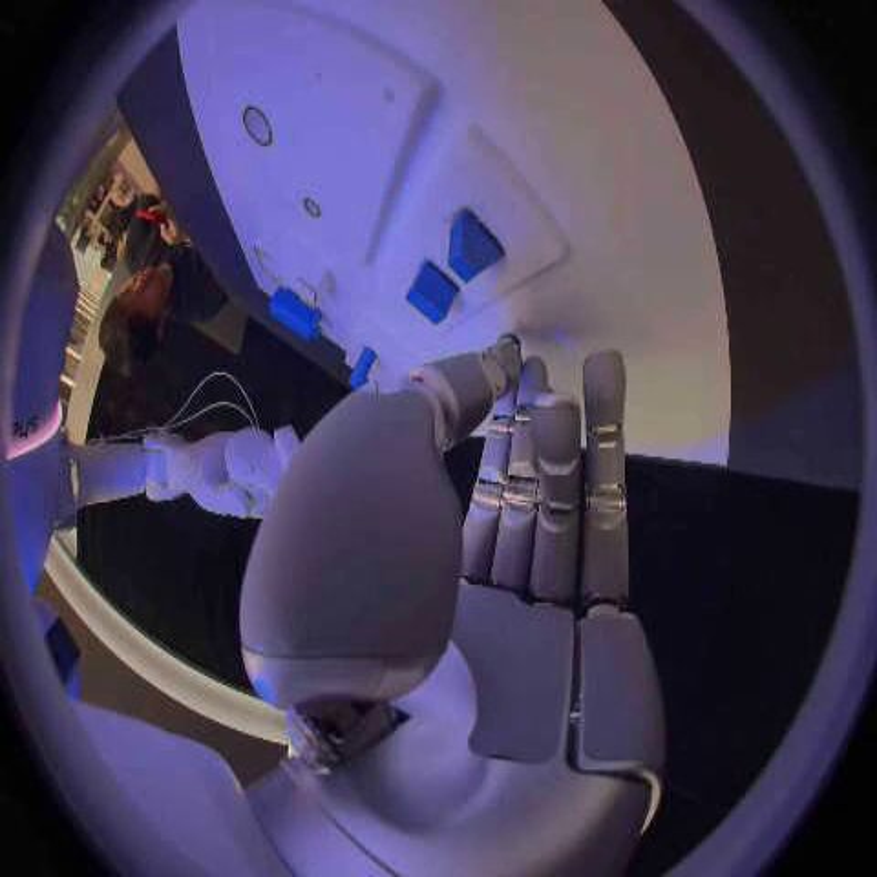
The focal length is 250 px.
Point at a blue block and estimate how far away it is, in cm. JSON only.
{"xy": [474, 247], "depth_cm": 8.2}
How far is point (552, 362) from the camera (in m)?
0.14
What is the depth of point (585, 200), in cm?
6.0
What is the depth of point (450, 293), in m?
0.12
